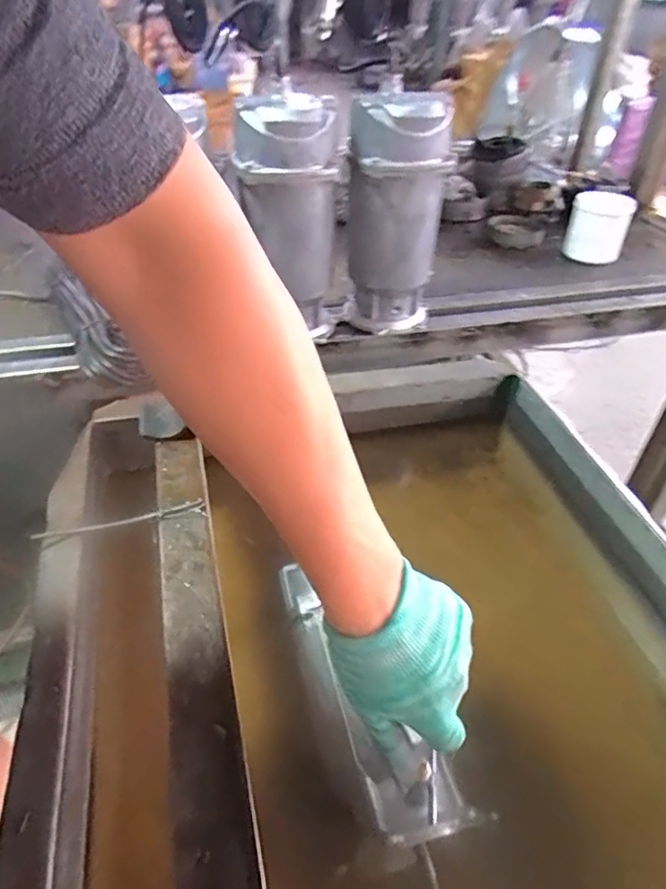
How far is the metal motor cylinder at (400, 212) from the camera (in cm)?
77.8
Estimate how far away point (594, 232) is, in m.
1.005
